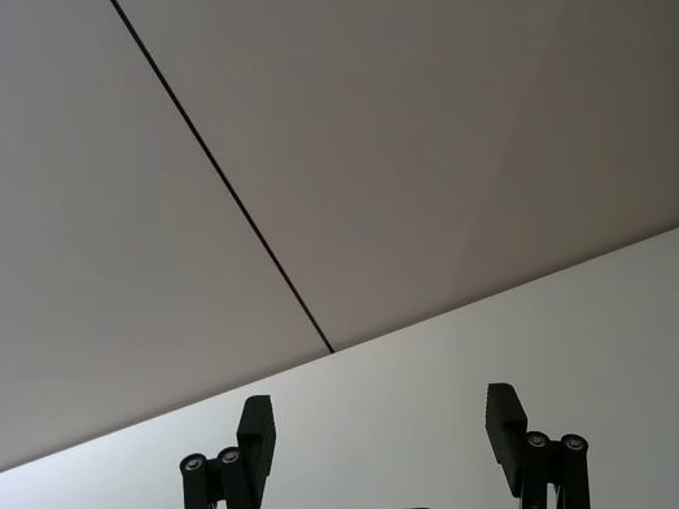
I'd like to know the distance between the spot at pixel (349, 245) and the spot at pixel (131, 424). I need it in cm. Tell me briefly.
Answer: The distance from the spot at pixel (349, 245) to the spot at pixel (131, 424) is 37.5 centimeters.
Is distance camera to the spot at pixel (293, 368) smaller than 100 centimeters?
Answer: yep
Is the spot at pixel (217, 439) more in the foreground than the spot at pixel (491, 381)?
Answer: nope
